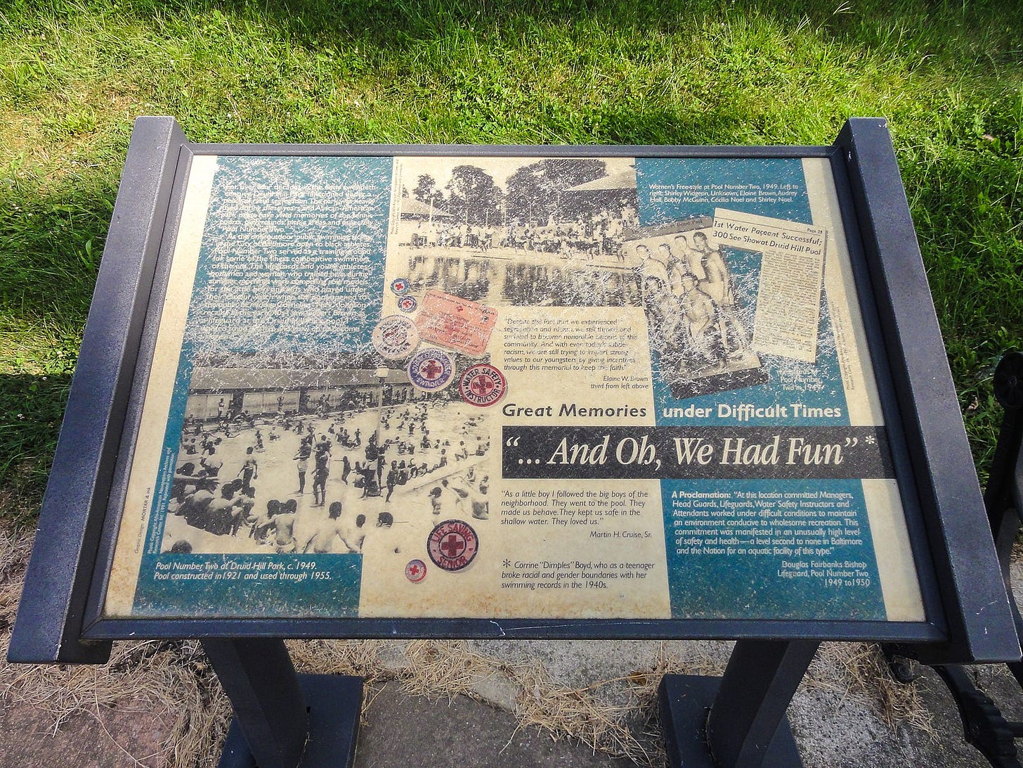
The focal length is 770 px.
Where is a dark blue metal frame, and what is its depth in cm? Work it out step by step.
Pixel: (132, 340)
Edges: (67, 419), (955, 419)
Apparent size = 955 − 67 = 888 px
True size ≈ 110.0 cm
Distance from the camera = focal length × true size / apparent size = 770 × 110.0 / 888 = 95.4 cm
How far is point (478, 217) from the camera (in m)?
1.138
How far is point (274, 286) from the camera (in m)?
1.074
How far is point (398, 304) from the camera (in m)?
1.065
